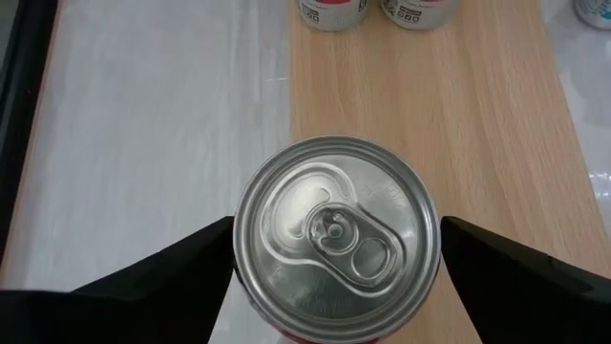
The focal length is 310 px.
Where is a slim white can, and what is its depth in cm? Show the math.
Pixel: (329, 14)
Edge pixels: (301, 15), (365, 15)
Apparent size = 365 - 301 = 64 px
Physical size ~ 4.8 cm
Distance = focal length * physical size / apparent size = 310 * 4.8 / 64 = 23.2 cm
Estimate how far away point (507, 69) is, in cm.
22.5
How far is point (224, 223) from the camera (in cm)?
9.7
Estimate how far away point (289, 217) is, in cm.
8.3
